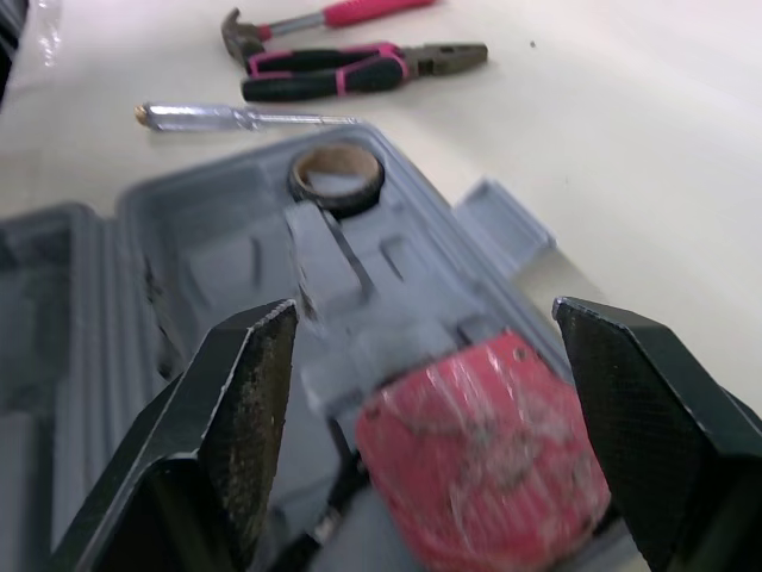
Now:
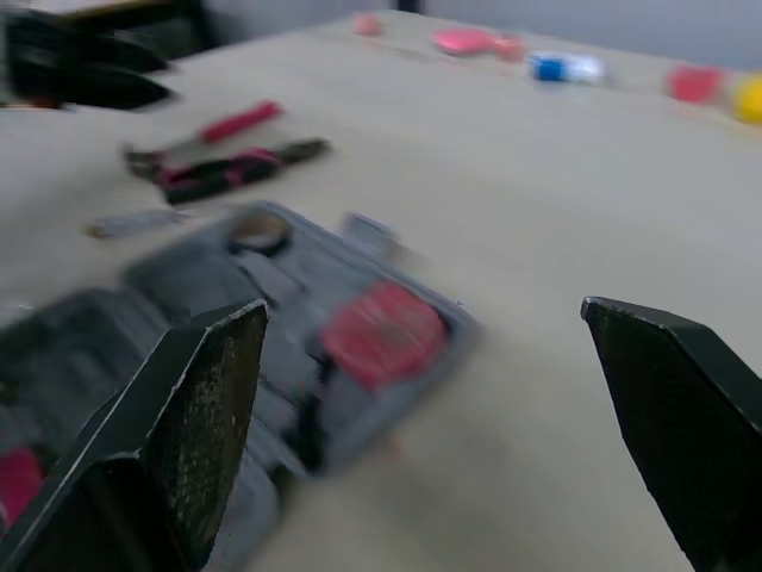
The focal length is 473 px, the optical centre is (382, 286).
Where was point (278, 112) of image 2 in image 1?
[436, 0]
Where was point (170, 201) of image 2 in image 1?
[246, 98]
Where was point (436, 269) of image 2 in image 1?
hidden
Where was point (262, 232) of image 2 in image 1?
[345, 175]
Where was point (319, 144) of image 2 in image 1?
[478, 54]
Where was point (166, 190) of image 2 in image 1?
[249, 80]
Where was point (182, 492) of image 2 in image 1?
on the gripper
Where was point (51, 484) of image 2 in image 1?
on the gripper
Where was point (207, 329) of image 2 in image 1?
on the gripper
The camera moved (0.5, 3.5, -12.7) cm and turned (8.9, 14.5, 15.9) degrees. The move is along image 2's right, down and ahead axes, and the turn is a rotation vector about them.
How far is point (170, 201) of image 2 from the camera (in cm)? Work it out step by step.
Match in image 1: (246, 98)
Lens distortion: small
Without the rotation = (246, 98) rotated by (-8.9, -14.5, -15.9) degrees = (72, 225)
Disparity in x = 72 - 170 = -98 px
Pixels from centre = 72 - 382 = -310 px
Depth = (focal length * move right - pixels from centre * move ahead) / disparity = (473 * 0.5 - (-310) * (-12.7)) / (-98) = (236.5 - 3937) / (-98) = -3700.5 / (-98) = 37.8 cm
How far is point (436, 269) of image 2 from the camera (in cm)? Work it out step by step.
Match in image 1: hidden, so can't triangulate
Depth by eye ~ 31.2 cm
